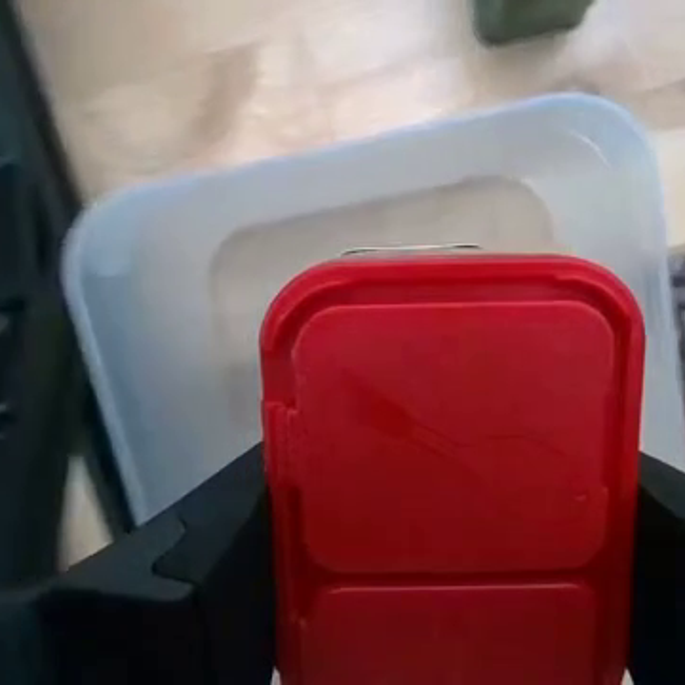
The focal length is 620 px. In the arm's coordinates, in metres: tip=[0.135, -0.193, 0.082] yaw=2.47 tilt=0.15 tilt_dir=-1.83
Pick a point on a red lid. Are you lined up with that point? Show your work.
Red lid: pixel (314, 497)
Where the gripper would land: (432, 455)
Gap right in the picture ≈ -0.016 m
Gap up in the picture ≈ 0.007 m (measured in the arm's xy plane; from this camera angle, the point appears below the landing spot)
Picture right, in the arm's axes = (cos(yaw), sin(yaw)) = (cos(2.47), sin(2.47)) = (-0.783, 0.622)
Picture up, in the arm's axes = (-sin(yaw), cos(yaw)) = (-0.622, -0.783)
Move = gap right × picture right + gap up × picture up = -0.016 × (-0.783, 0.622) + 0.007 × (-0.622, -0.783) = (0.008, -0.015) m
Goal = tip + move = (0.135, -0.193) + (0.008, -0.015) = (0.143, -0.208) m
Length of the move = √(0.008² + (-0.015)²) = 0.017 m
Lined up (within 0.02 m)? 0.017 < 0.02, so yes
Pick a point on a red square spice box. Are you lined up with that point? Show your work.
Red square spice box: pixel (451, 438)
Where the gripper would land: (432, 455)
Gap right in the picture ≈ 0.001 m
Gap up in the picture ≈ 0.015 m
Picture right, in the arm's axes = (cos(yaw), sin(yaw)) = (cos(2.47), sin(2.47)) = (-0.783, 0.622)
Picture up, in the arm's axes = (-sin(yaw), cos(yaw)) = (-0.622, -0.783)
Move = gap right × picture right + gap up × picture up = 0.001 × (-0.783, 0.622) + 0.015 × (-0.622, -0.783) = (-0.010, -0.011) m
Goal = tip + move = (0.135, -0.193) + (-0.010, -0.011) = (0.125, -0.204) m
Length of the move = √((-0.010)² + (-0.011)²) = 0.015 m
Lined up (within 0.02 m)? 0.015 < 0.02, so yes
